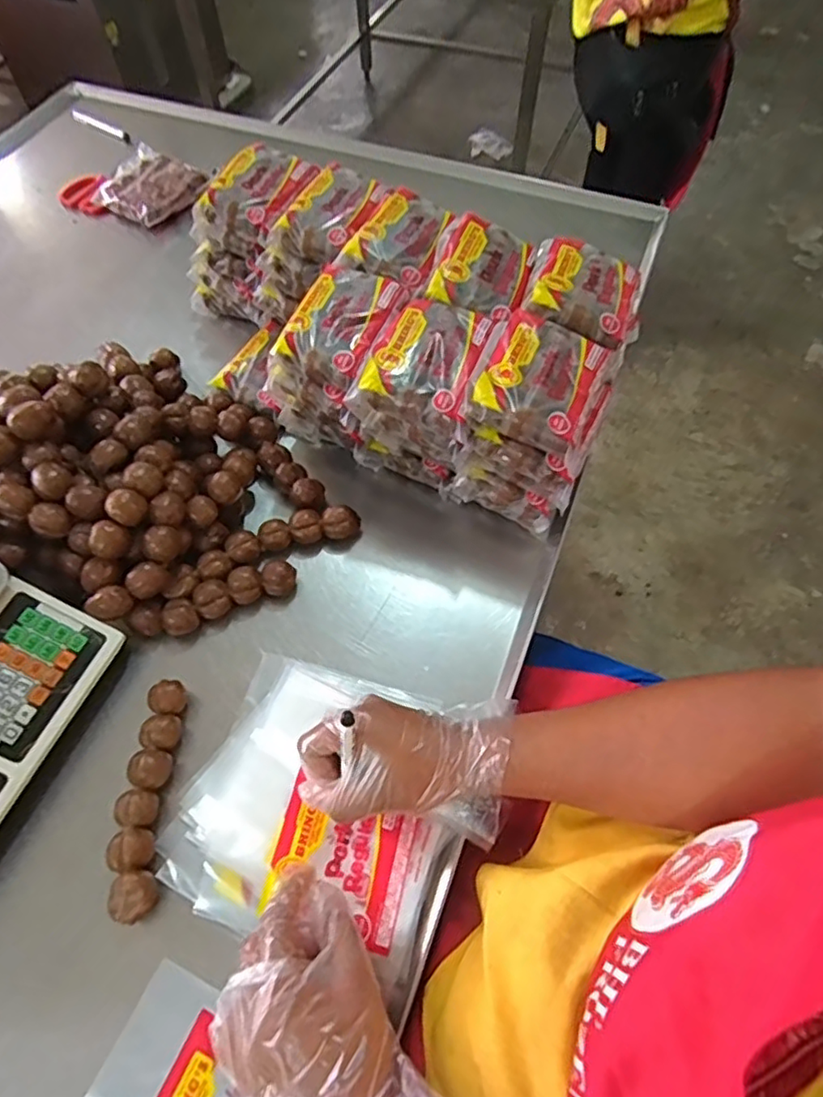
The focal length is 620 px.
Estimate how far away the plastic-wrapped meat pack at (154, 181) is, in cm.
94.6
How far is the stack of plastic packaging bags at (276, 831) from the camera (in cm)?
53.2
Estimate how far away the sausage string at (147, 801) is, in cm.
52.8
